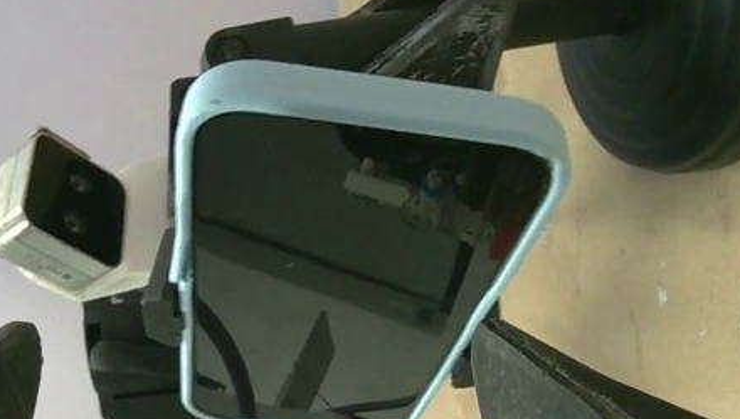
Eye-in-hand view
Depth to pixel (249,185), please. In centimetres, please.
14.5 cm

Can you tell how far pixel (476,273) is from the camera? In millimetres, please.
164 mm

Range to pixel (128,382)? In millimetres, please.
302 mm

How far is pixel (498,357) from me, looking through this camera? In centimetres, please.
13.7 cm

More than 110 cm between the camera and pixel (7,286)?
nope

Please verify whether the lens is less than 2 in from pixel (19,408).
nope

